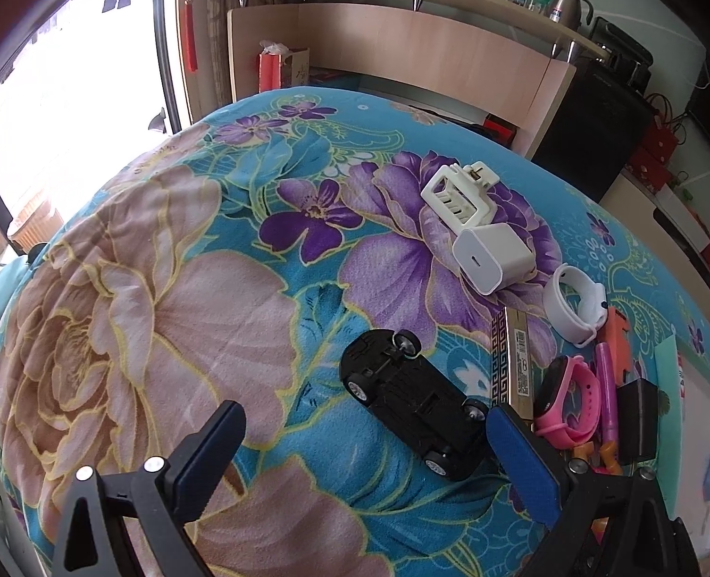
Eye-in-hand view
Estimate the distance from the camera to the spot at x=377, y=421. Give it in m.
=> roughly 0.120 meters
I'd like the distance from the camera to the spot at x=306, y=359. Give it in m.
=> roughly 0.134 meters
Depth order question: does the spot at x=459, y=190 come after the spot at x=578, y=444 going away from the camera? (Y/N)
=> Y
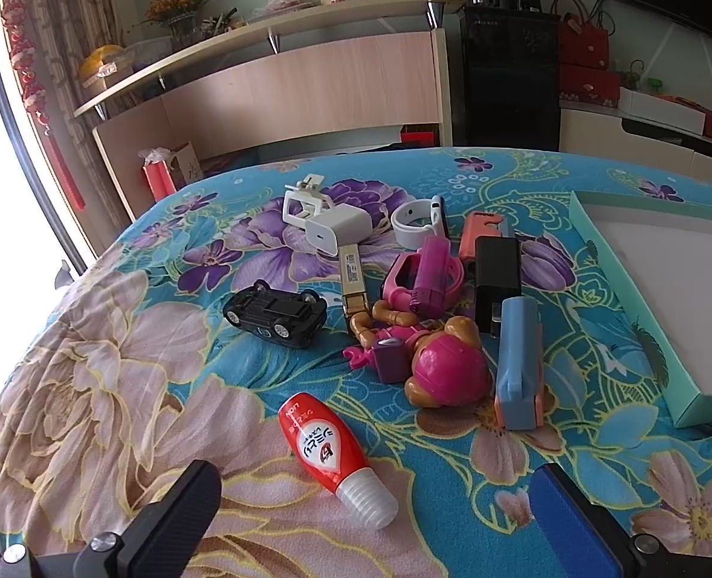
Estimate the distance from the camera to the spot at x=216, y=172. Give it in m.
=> roughly 1.490 meters
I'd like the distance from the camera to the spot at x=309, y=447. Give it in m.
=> roughly 0.154 meters
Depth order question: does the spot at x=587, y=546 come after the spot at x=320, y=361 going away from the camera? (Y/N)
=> N
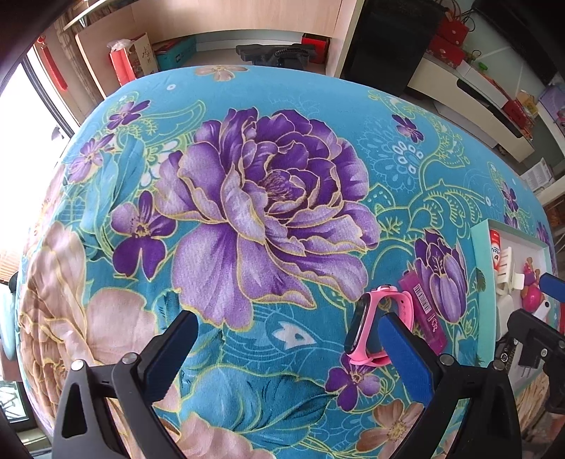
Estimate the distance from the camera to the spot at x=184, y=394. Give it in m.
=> roughly 0.119 meters
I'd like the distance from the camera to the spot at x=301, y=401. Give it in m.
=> roughly 0.127 meters
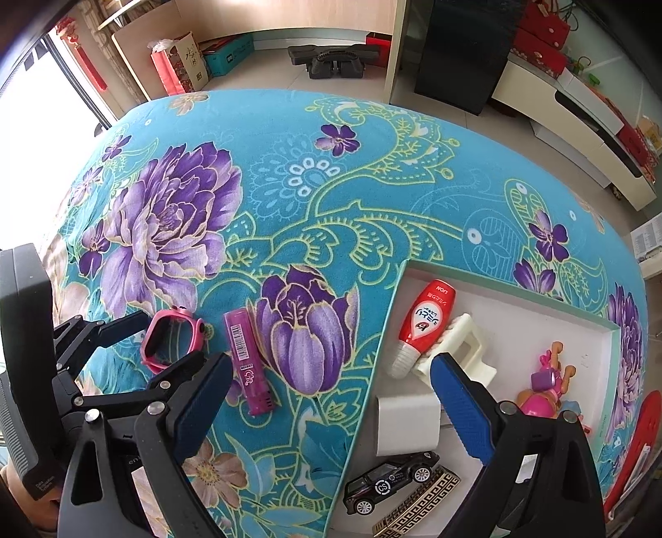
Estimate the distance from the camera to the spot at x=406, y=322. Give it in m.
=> roughly 0.168 meters
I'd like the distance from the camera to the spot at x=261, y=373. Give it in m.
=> roughly 0.170 meters
